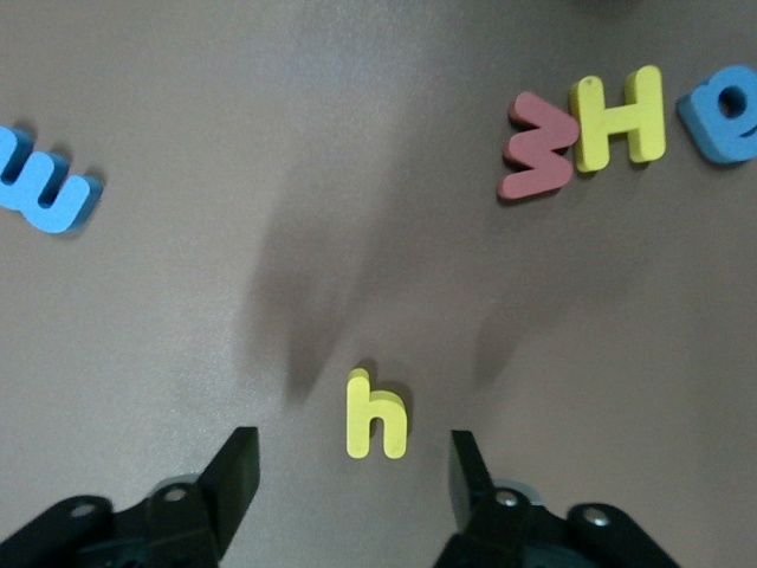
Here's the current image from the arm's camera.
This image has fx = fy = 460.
1. How far to the left or right of where the gripper is pointing is the red w-shaped letter?
6.2 centimeters to the right
2. Forward distance along the approach axis, fingertips to the red w-shaped letter?
0.6 centimeters
3. wrist cam says up or down from the gripper's centerline for the red w-shaped letter?
up
